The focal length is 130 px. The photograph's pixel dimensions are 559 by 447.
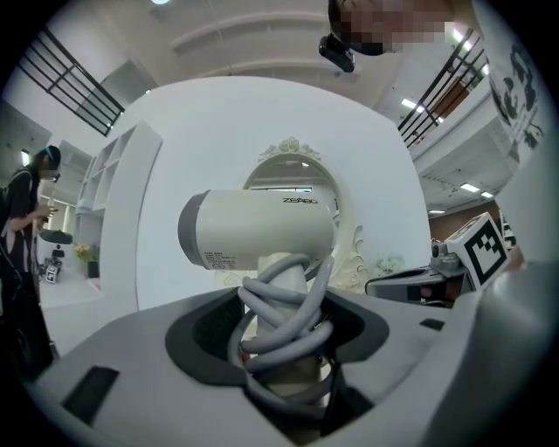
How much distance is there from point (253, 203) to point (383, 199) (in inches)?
28.67

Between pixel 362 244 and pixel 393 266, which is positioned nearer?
pixel 393 266

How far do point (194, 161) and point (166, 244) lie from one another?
1.654ft

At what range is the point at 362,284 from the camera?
0.469 meters

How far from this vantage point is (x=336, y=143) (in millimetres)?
631

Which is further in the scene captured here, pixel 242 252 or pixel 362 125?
pixel 362 125

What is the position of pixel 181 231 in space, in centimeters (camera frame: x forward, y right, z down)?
(9.9, -8.5, 0.7)

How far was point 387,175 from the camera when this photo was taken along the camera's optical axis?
0.601 meters

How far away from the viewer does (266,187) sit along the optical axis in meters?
0.644

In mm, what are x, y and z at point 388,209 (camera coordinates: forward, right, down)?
(559, 553, -70)

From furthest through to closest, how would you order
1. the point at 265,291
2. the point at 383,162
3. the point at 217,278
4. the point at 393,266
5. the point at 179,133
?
the point at 179,133 > the point at 383,162 > the point at 217,278 > the point at 393,266 > the point at 265,291

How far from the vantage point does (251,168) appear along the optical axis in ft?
1.930

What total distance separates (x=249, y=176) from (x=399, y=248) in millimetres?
817

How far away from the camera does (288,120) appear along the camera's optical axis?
674mm

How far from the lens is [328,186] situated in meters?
0.605

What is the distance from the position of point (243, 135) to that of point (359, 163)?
2.179 ft

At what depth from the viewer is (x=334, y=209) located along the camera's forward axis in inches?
23.13

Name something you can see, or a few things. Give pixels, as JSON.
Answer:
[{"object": "grey cord", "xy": [284, 308]}]
